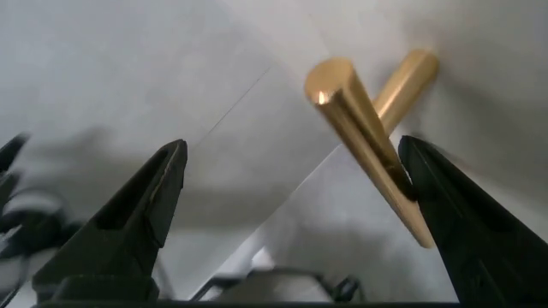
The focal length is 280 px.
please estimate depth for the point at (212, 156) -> The depth is 0.678 metres.
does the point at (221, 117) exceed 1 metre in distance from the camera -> Nope.
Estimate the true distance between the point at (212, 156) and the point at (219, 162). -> Somewhere around 0.029 metres.
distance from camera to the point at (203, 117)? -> Approximately 0.607 metres.
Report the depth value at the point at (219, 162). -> About 0.699 metres.
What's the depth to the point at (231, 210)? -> Estimated at 0.821 metres.
